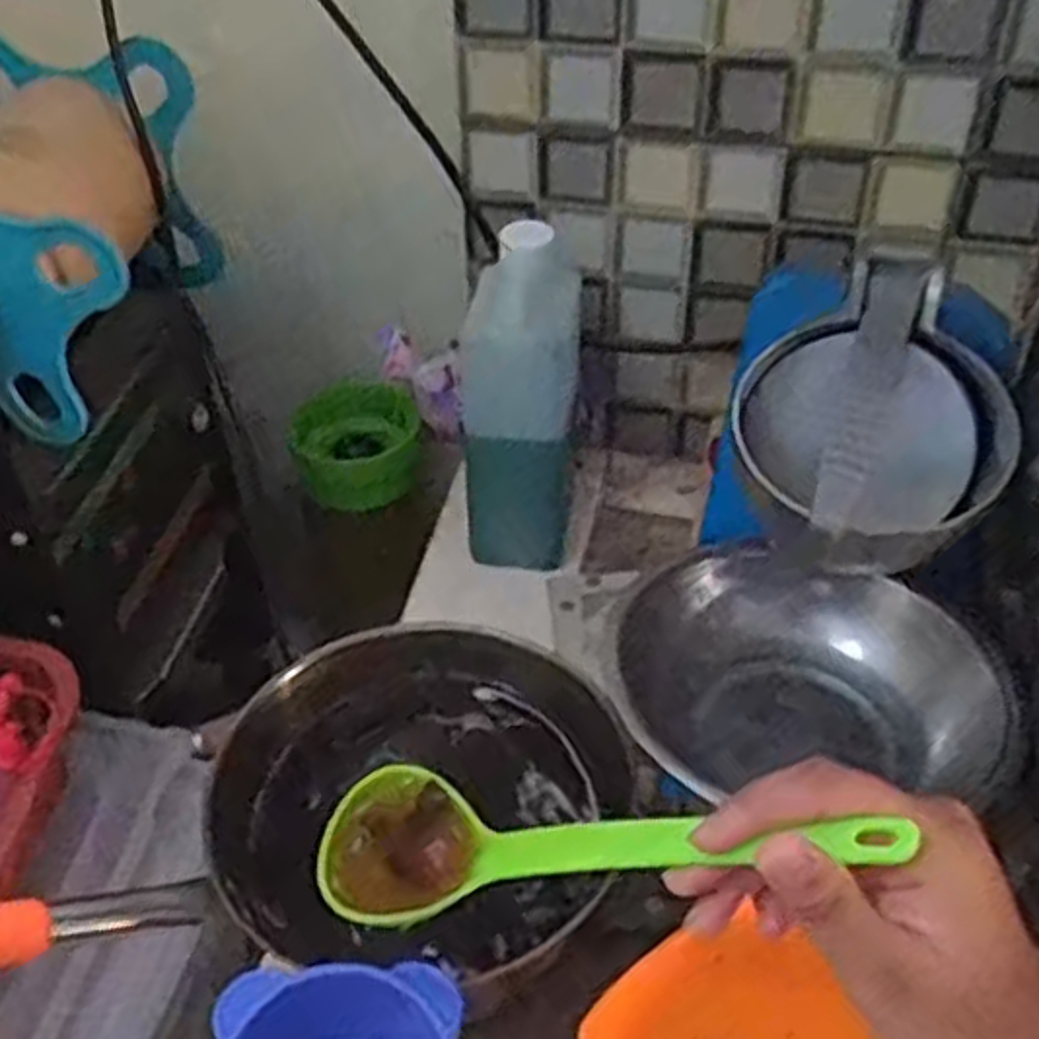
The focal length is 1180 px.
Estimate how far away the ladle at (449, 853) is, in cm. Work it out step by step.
Edges: (321, 845), (923, 845)
Actual size: about 20.3 cm
Size in pixels = 923 - 321 = 602 px
Distance = focal length * actual size / size in pixels = 1180 * 20.3 / 602 = 39.8 cm
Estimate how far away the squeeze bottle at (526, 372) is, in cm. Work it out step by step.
Edges: (520, 219), (520, 568)
Actual size: about 21.7 cm
Size in pixels = 568 - 219 = 349 px
Distance = focal length * actual size / size in pixels = 1180 * 21.7 / 349 = 73.4 cm
